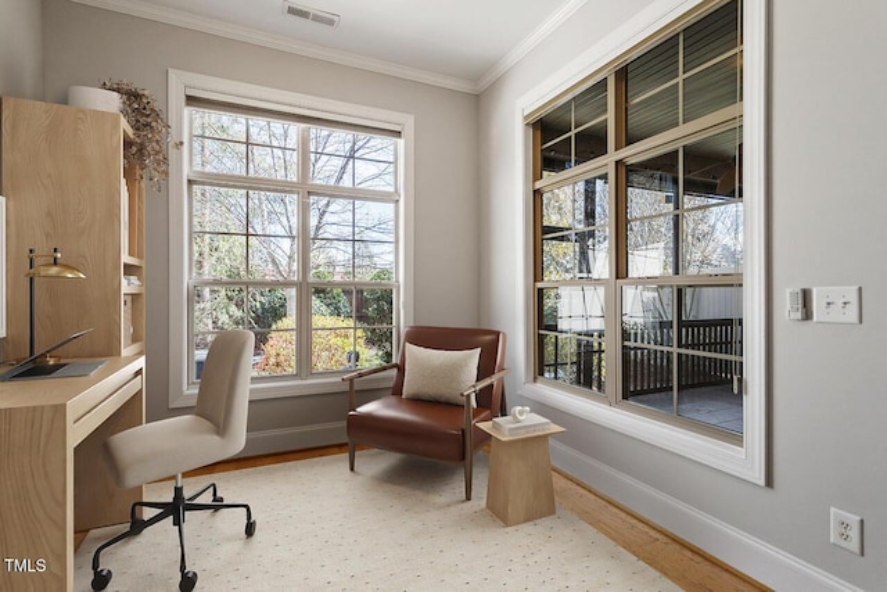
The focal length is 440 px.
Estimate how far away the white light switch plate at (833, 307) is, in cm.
150.4
